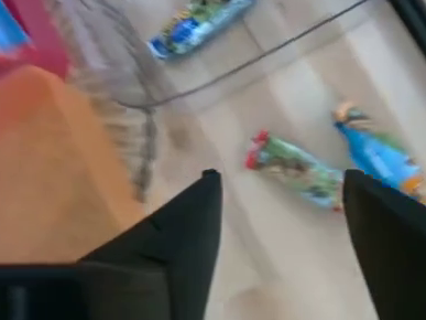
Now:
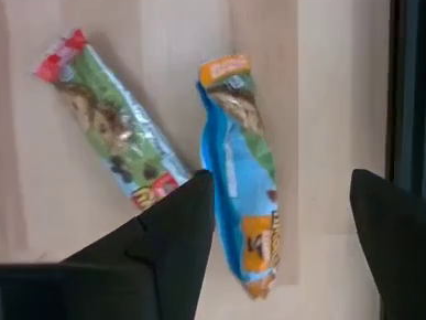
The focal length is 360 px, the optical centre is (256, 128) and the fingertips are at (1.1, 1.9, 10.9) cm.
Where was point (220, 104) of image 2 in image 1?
[353, 127]
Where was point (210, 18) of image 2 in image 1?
[319, 93]
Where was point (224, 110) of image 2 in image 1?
[356, 130]
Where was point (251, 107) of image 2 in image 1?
[371, 121]
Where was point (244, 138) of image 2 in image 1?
[376, 139]
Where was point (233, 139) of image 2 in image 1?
[370, 143]
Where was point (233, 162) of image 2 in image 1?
[379, 156]
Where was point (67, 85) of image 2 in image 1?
[265, 163]
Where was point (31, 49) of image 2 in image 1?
[234, 156]
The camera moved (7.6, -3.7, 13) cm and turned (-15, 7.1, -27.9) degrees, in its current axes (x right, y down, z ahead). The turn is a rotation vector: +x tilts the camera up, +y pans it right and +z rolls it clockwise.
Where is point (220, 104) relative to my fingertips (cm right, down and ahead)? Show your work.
Match in image 1: (353, 127)
Lens distortion: small
With the camera's turn undone = (353, 127) rotated by (15, -7.1, 27.9) degrees = (321, 71)
Parallax in x = 321 - 220 = 101 px
Pixels from centre = 321 - 256 = 65 px
Depth = (focal length · move right - pixels from centre · move ahead) / parallax = (360 · 7.6 - 65 · 13) / 101 = (2736 - 845) / 101 = 1891 / 101 = 18.7 cm
Right of the camera = (x - centre x) · depth / focal length = (220 - 256) · 18.7 / 360 = -1.9 cm
Down from the camera = (y - centre y) · depth / focal length = (104 - 128) · 18.7 / 360 = -1.2 cm
Offset = (right, down, depth) - fingertips = (-1.9, -1.2, 18.7) - (1.1, 1.9, 10.9) = (-3.0, -3.1, 7.8) cm
Would closing now pinch that exact spot? no
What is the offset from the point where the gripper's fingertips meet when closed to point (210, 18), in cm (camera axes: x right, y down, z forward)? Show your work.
Match in image 1: (319, 93)
Lens distortion: small
With the camera's turn undone = (319, 93) rotated by (15, -7.1, 27.9) degrees = (310, 23)
Parallax in x = 310 - 210 = 100 px
Pixels from centre = 310 - 256 = 54 px
Depth = (focal length · move right - pixels from centre · move ahead) / parallax = (360 · 7.6 - 54 · 13) / 100 = (2736 - 702) / 100 = 2034 / 100 = 20.3 cm
Right of the camera = (x - centre x) · depth / focal length = (210 - 256) · 20.3 / 360 = -2.6 cm
Down from the camera = (y - centre y) · depth / focal length = (18 - 128) · 20.3 / 360 = -6.2 cm
Offset = (right, down, depth) - fingertips = (-2.6, -6.2, 20.3) - (1.1, 1.9, 10.9) = (-3.7, -8.1, 9.4) cm
Would closing now pinch that exact spot? no
